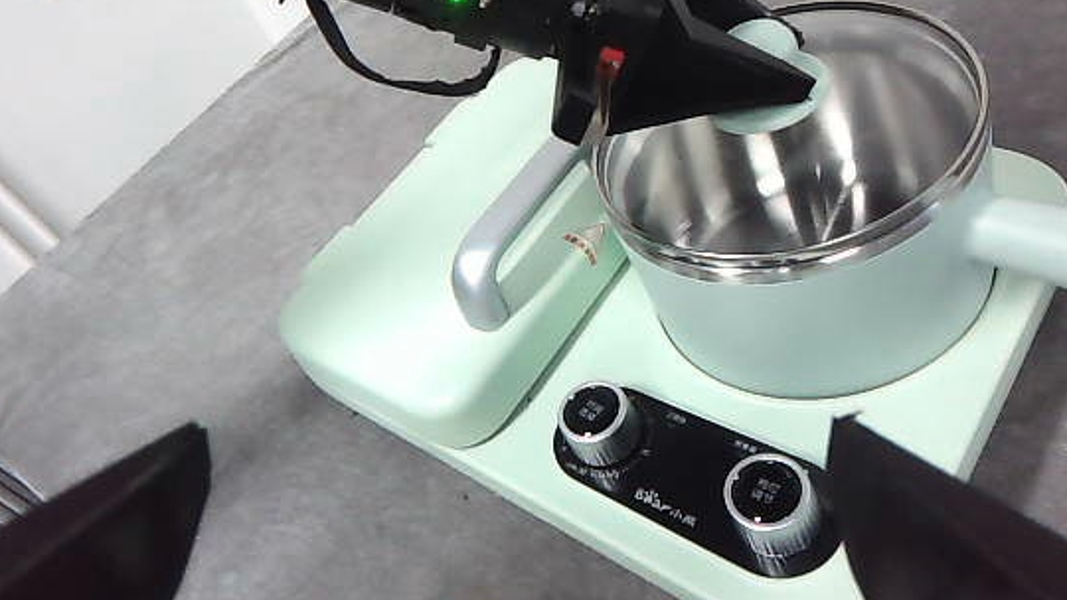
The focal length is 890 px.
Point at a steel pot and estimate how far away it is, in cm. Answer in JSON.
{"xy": [789, 267], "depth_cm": 32.4}
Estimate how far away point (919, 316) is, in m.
0.347
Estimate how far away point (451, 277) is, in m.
0.428
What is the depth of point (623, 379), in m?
0.427
